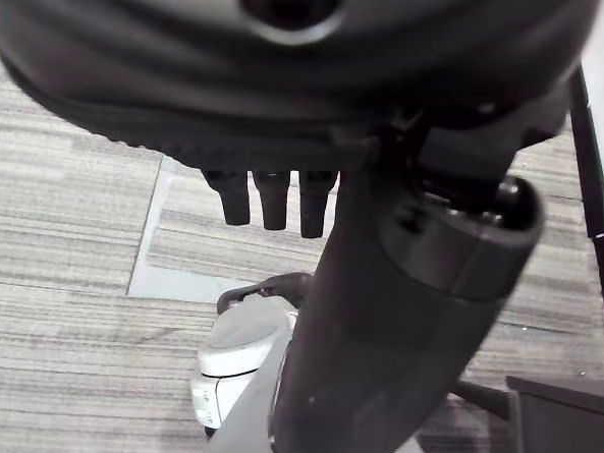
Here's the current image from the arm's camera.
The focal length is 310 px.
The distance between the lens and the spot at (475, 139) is 57 millimetres.
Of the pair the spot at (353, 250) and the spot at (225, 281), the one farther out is the spot at (225, 281).
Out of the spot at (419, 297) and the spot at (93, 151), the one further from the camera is the spot at (93, 151).
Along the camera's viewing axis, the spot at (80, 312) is 535 millimetres out.
